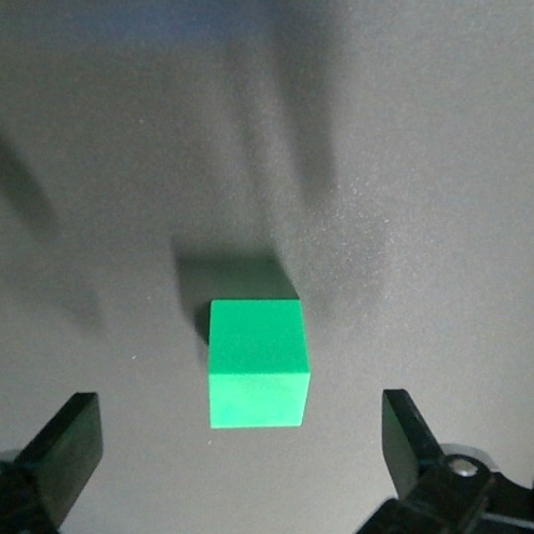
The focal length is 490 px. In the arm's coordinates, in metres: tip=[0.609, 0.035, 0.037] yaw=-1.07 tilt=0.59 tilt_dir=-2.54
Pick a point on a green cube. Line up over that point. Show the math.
Green cube: pixel (258, 363)
Spot straight below the gripper: (242, 398)
Offset right in the picture ≈ 0.007 m
Offset up in the picture ≈ 0.013 m
Picture right, in the arm's axes = (cos(yaw), sin(yaw)) = (cos(-1.07), sin(-1.07)) = (0.480, -0.877)
Picture up, in the arm's axes = (-sin(yaw), cos(yaw)) = (0.877, 0.480)
Move = offset right × picture right + offset up × picture up = 0.007 × (0.480, -0.877) + 0.013 × (0.877, 0.480) = (0.015, 0.000) m
New position = tip + move = (0.609, 0.035) + (0.015, 0.000) = (0.624, 0.035) m
Distance to move = √(0.015² + 0.000²) = 0.015 m
Already lined up (within 0.02 m)? 0.015 < 0.02, so yes
